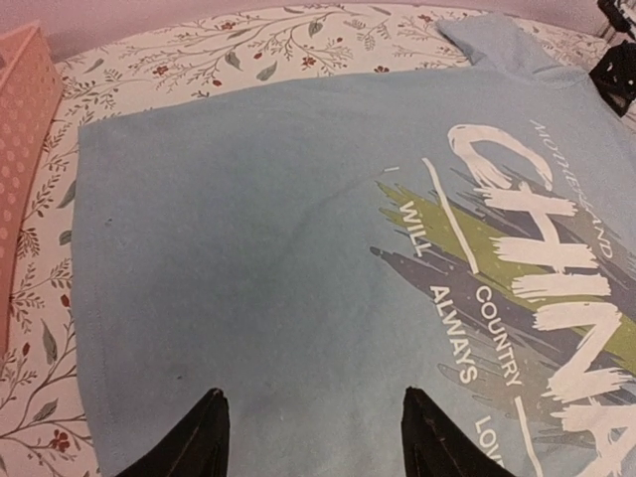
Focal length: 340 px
Is the pink basket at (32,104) within a radius of 0.1 meters around the gripper fingertips? (yes/no)
=> No
How far in front of the end effector tip, along its axis, is the light blue T-shirt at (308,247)?
=> Around 0.127 meters to go.
The gripper needs to line up with the light blue T-shirt; what side-to-side move does that take?
=> That's 0.005 meters left.
